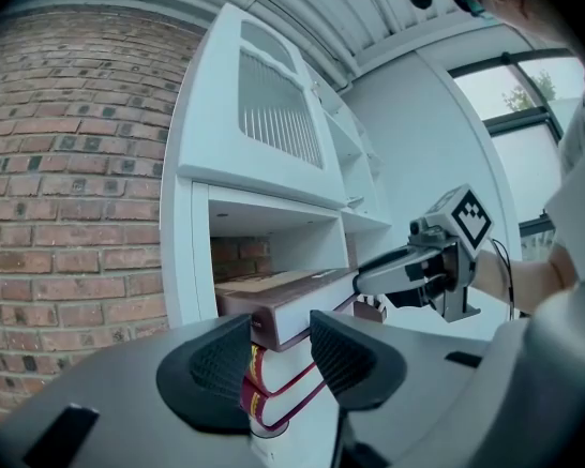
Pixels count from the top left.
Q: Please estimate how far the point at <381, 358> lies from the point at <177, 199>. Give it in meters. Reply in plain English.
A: Measured point to point, the point at <381, 358> and the point at <177, 199> are 0.17m apart.
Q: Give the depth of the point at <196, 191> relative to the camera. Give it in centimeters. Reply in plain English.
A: The distance from the camera to the point at <196, 191> is 13cm.
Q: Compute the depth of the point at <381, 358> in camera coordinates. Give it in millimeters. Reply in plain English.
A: The point at <381, 358> has a depth from the camera of 46mm.
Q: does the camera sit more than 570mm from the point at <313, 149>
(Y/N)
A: N
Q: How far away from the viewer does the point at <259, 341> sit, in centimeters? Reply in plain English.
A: The depth of the point at <259, 341> is 10cm.
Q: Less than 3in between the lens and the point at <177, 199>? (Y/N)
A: N
